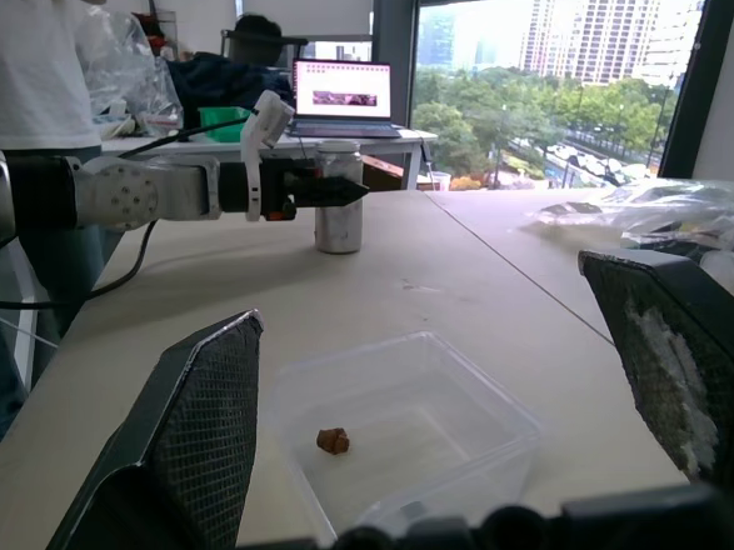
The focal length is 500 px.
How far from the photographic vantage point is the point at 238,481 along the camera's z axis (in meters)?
0.08

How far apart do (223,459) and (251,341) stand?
0.091 feet

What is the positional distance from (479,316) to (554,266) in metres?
0.16

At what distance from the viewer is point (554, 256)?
0.58m

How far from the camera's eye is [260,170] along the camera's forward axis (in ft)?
1.56

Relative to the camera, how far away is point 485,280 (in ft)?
1.70

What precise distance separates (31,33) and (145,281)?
31.52 inches

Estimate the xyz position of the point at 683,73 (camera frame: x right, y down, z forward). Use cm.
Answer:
(56.2, -35.9, 86.0)

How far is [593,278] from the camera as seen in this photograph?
99 mm

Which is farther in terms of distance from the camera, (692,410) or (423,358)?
(423,358)

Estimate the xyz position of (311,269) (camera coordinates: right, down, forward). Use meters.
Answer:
(-0.058, -0.006, 0.522)

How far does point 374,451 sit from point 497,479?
2.88 inches

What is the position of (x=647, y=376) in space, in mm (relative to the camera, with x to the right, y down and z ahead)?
(45, 16, 78)

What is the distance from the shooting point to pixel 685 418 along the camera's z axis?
0.224ft

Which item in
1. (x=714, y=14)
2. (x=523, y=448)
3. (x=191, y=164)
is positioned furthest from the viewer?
(x=714, y=14)

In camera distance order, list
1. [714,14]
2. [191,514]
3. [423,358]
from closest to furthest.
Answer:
[191,514], [423,358], [714,14]

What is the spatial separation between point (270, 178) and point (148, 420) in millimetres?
433

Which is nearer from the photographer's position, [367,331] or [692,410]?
[692,410]

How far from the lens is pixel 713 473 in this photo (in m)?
0.06

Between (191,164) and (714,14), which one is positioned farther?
(714,14)

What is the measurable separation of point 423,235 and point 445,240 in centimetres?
3.1

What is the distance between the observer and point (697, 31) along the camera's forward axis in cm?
83.4

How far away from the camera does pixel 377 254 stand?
57.2cm
